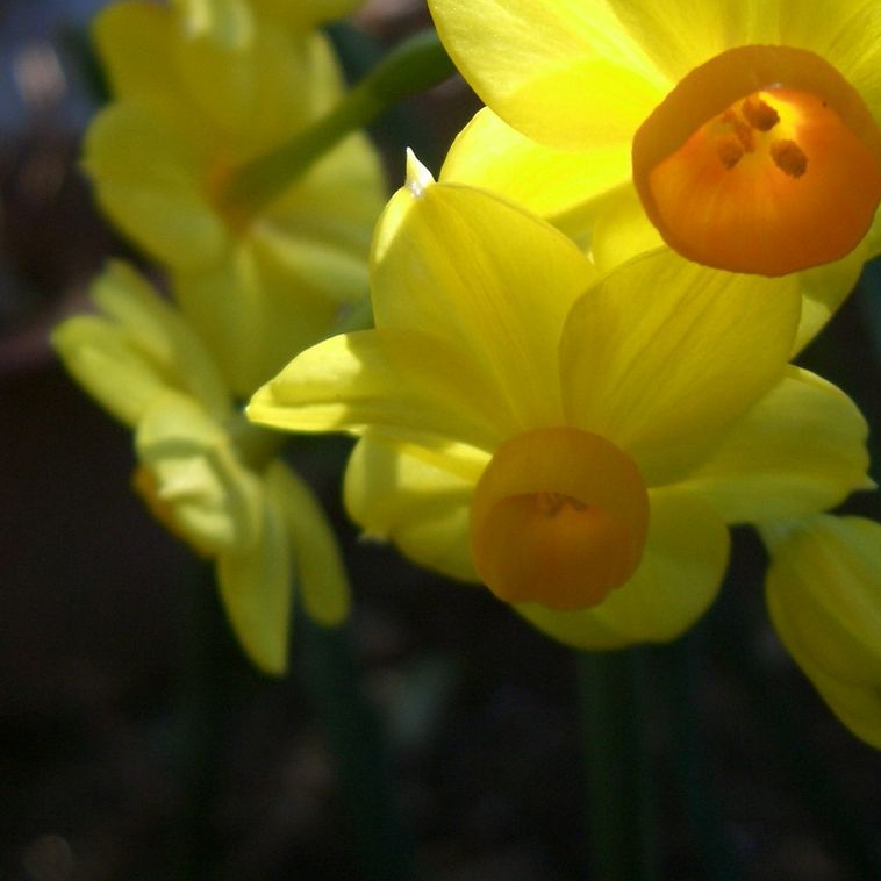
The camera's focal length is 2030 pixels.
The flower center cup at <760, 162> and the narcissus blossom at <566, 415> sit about 1.8 centimetres from each other.
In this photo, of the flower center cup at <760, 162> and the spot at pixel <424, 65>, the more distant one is the spot at pixel <424, 65>.
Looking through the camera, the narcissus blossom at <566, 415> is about 11.6 centimetres away.
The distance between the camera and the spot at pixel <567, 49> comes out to 11.1 centimetres.
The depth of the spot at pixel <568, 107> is 11.2 centimetres.
